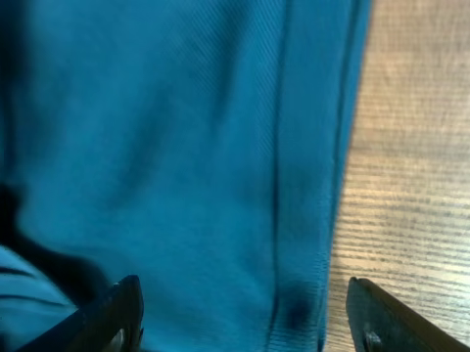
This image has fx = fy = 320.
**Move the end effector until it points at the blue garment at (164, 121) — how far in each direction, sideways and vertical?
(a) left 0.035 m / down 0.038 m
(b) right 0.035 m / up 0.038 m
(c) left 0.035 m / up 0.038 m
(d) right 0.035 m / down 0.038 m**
(c) left 0.035 m / up 0.038 m

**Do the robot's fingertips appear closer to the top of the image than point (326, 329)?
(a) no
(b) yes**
(b) yes

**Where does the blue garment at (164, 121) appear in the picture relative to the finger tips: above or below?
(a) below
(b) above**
(b) above

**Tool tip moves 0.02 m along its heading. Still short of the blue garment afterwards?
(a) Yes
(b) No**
(a) Yes

